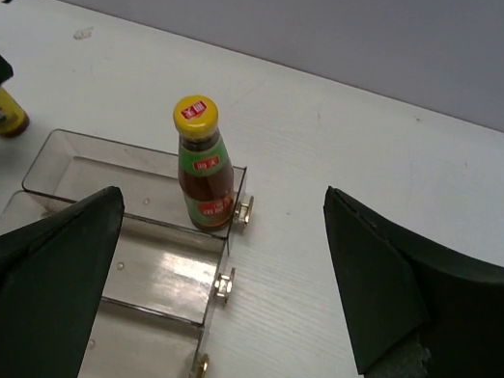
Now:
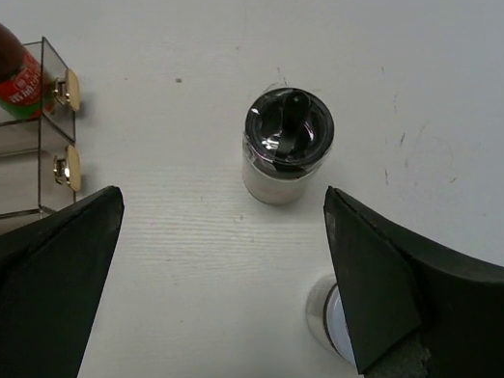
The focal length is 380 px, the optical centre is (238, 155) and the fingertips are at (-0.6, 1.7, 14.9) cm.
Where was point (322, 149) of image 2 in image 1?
out of view
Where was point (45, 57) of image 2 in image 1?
[242, 184]
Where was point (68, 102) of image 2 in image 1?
[242, 223]
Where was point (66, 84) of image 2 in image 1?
[248, 209]
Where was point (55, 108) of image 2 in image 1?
[229, 225]
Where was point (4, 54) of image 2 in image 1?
[223, 184]
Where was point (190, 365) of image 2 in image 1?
out of view
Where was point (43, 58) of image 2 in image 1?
[241, 185]
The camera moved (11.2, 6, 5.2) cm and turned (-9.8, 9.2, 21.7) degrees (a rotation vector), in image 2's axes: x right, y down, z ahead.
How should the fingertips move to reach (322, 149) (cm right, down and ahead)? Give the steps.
Match in image 1: out of view, so can't triangulate
Estimated depth ≈ 25.3 cm
Right of the camera = (x − centre x) × depth ÷ focal length = (322 − 238) × 25.3 ÷ 380 = 5.6 cm
Down from the camera = (y − centre y) × depth ÷ focal length = (149 − 155) × 25.3 ÷ 380 = -0.4 cm
From the fingertips = (right, down, depth) − fingertips = (5.6, -0.4, 25.3) − (-0.6, 1.7, 14.9) = (6.2, -2.1, 10.4) cm
Would closing now pinch that exact spot? no
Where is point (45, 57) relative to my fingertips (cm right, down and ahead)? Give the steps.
Match in image 1: (242, 184)
Lens distortion: small
With the camera's turn undone = (242, 184) rotated by (9.8, -9.2, -21.7) degrees = (180, 128)
Shift in x = 180 − 45 = 135 px
Pixels from centre = 180 − 238 = -58 px
Depth = (focal length × move right − pixels from centre × move ahead) ÷ shift = (380 × 11.2 − (-58) × 5.2) ÷ 135 = (4256 − (-301.6)) ÷ 135 = 4557.6 ÷ 135 = 33.8 cm
Right of the camera ≈ -17.4 cm
Down from the camera ≈ -8.8 cm
From the fingertips = (right, down, depth) − fingertips = (-17.4, -8.8, 33.8) − (-0.6, 1.7, 14.9) = (-16.8, -10.5, 18.9) cm
Would closing now pinch that exact spot? no
